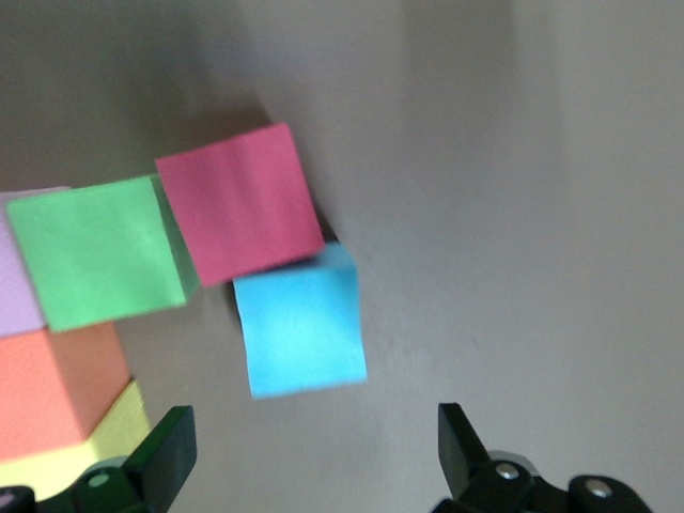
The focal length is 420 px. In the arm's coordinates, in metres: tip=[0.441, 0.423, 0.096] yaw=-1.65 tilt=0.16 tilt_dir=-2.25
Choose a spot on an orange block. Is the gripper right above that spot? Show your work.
Orange block: at (62, 378)
Going straight down, the gripper lands at: (311, 366)
Error right in the picture ~ -0.111 m
Error up in the picture ~ 0.003 m
Picture right, in the arm's axes = (cos(yaw), sin(yaw)) = (cos(-1.65), sin(-1.65)) = (-0.079, -0.997)
Picture up, in the arm's axes = (-sin(yaw), cos(yaw)) = (0.997, -0.079)
Move = error right * picture right + error up * picture up = -0.111 * (-0.079, -0.997) + 0.003 * (0.997, -0.079) = (0.012, 0.110) m
Target = tip + move = (0.441, 0.423) + (0.012, 0.110) = (0.453, 0.533) m
Length of the move = sqrt(0.012**2 + 0.110**2) = 0.111 m
Lined up (within 0.02 m)? 0.111 >= 0.02, so no
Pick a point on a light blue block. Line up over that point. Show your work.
Light blue block: at (300, 317)
Going straight down, the gripper lands at: (311, 366)
Error right in the picture ~ -0.004 m
Error up in the picture ~ 0.026 m
Picture right, in the arm's axes = (cos(yaw), sin(yaw)) = (cos(-1.65), sin(-1.65)) = (-0.079, -0.997)
Picture up, in the arm's axes = (-sin(yaw), cos(yaw)) = (0.997, -0.079)
Move = error right * picture right + error up * picture up = -0.004 * (-0.079, -0.997) + 0.026 * (0.997, -0.079) = (0.026, 0.002) m
Target = tip + move = (0.441, 0.423) + (0.026, 0.002) = (0.467, 0.425) m
Length of the move = sqrt(0.026**2 + 0.002**2) = 0.026 m
Lined up to begin with (within 0.02 m)? 0.026 >= 0.02, so no
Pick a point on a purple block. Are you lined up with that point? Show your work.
Purple block: at (19, 310)
Going straight down, the gripper lands at: (311, 366)
Error right in the picture ~ -0.121 m
Error up in the picture ~ 0.038 m
Picture right, in the arm's axes = (cos(yaw), sin(yaw)) = (cos(-1.65), sin(-1.65)) = (-0.079, -0.997)
Picture up, in the arm's axes = (-sin(yaw), cos(yaw)) = (0.997, -0.079)
Move = error right * picture right + error up * picture up = -0.121 * (-0.079, -0.997) + 0.038 * (0.997, -0.079) = (0.047, 0.118) m
Target = tip + move = (0.441, 0.423) + (0.047, 0.118) = (0.488, 0.541) m
Length of the move = sqrt(0.047**2 + 0.118**2) = 0.127 m
Lined up (within 0.02 m)? 0.127 >= 0.02, so no
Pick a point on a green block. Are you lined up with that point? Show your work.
Green block: at (103, 248)
Going straight down, the gripper lands at: (311, 366)
Error right in the picture ~ -0.085 m
Error up in the picture ~ 0.062 m
Picture right, in the arm's axes = (cos(yaw), sin(yaw)) = (cos(-1.65), sin(-1.65)) = (-0.079, -0.997)
Picture up, in the arm's axes = (-sin(yaw), cos(yaw)) = (0.997, -0.079)
Move = error right * picture right + error up * picture up = -0.085 * (-0.079, -0.997) + 0.062 * (0.997, -0.079) = (0.069, 0.080) m
Target = tip + move = (0.441, 0.423) + (0.069, 0.080) = (0.510, 0.503) m
Length of the move = sqrt(0.069**2 + 0.080**2) = 0.106 m
Lined up (within 0.02 m)? 0.106 >= 0.02, so no
